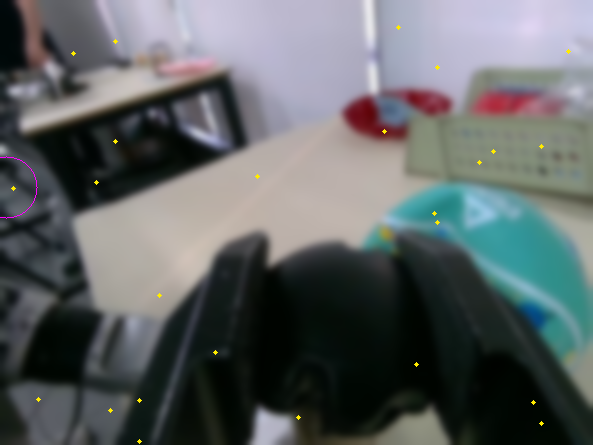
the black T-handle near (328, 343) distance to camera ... 6.8 centimeters
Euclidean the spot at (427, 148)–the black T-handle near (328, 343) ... 51.4 centimeters
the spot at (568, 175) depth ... 42.2 centimeters
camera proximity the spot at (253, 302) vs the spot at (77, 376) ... the spot at (253, 302)
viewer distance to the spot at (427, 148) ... 53.0 centimeters
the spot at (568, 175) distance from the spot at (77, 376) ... 53.6 centimeters
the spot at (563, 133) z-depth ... 40.6 centimeters
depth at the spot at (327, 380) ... 6.6 centimeters
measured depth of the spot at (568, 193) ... 43.9 centimeters
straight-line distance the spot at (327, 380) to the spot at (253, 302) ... 2.0 centimeters
